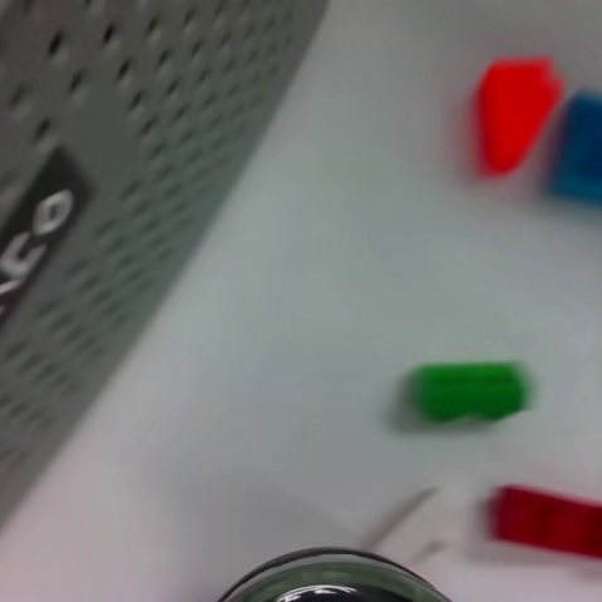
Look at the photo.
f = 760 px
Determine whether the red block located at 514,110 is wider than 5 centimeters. No.
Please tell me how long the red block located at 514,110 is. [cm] Estimated 3.8 centimeters.
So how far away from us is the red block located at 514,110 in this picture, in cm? Depth: 25.9 centimeters.
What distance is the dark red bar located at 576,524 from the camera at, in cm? Approximately 23.1 centimeters.
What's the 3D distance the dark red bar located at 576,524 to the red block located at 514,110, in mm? Approximately 135 millimeters.
